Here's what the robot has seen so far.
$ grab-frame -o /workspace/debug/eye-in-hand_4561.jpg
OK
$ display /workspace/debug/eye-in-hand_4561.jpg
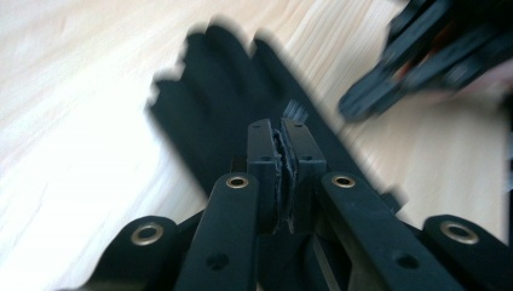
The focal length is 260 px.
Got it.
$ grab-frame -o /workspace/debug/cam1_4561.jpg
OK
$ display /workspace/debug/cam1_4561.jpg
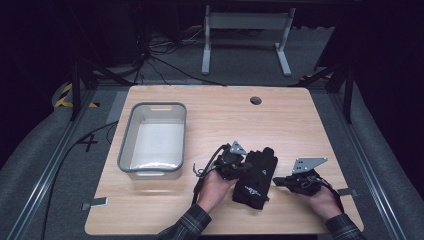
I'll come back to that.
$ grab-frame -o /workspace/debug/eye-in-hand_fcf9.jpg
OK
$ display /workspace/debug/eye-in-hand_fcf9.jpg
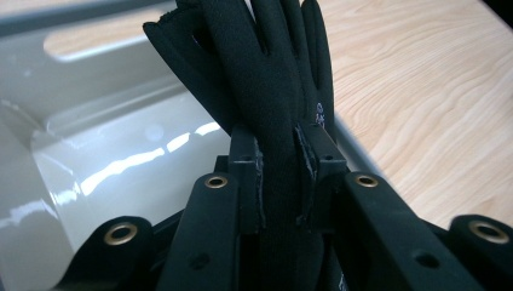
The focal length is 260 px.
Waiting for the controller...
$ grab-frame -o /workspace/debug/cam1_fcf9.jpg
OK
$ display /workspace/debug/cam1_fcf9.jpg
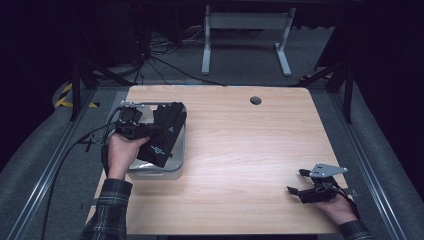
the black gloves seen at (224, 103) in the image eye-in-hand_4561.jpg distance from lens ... 18.0 centimeters.
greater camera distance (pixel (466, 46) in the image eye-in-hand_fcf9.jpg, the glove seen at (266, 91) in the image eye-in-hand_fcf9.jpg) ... Pixel (466, 46) in the image eye-in-hand_fcf9.jpg.
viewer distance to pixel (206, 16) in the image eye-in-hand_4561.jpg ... 22.2 centimeters.
